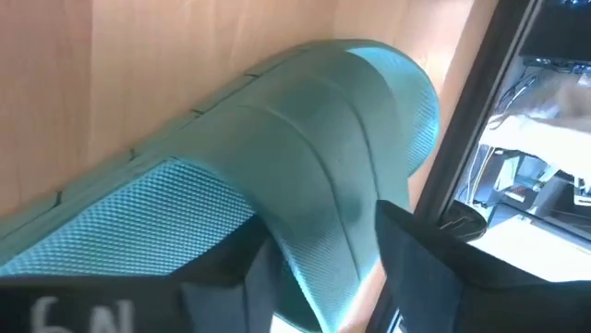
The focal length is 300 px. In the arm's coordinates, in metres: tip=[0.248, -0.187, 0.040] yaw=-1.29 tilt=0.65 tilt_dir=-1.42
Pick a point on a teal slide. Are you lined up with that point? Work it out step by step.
Teal slide: pixel (314, 176)
Spot straight below the gripper: (325, 217)
Offset right in the picture ≈ -0.006 m
Offset up in the picture ≈ 0.019 m
Picture right, in the arm's axes = (cos(yaw), sin(yaw)) = (cos(-1.29), sin(-1.29)) = (0.277, -0.961)
Picture up, in the arm's axes = (-sin(yaw), cos(yaw)) = (0.961, 0.277)
Move = offset right · picture right + offset up · picture up = -0.006 · (0.277, -0.961) + 0.019 · (0.961, 0.277) = (0.017, 0.011) m
New position = tip + move = (0.248, -0.187) + (0.017, 0.011) = (0.265, -0.176) m
Length of the move = √(0.017² + 0.011²) = 0.02025 m
Lined up (within 0.02 m)? 0.02025 ≥ 0.02, so no
